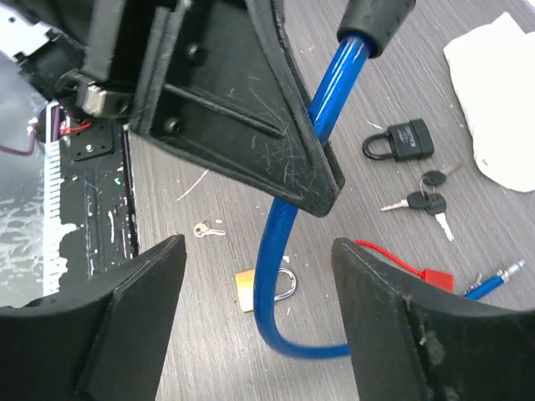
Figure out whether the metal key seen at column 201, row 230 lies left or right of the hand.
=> Left.
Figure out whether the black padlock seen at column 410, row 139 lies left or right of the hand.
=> Right.
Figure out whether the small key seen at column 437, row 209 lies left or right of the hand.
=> Right.
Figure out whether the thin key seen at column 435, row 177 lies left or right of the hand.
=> Right.
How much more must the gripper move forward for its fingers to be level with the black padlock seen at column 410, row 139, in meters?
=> 0.269 m.
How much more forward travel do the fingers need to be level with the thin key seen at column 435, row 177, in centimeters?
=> 22.5 cm.
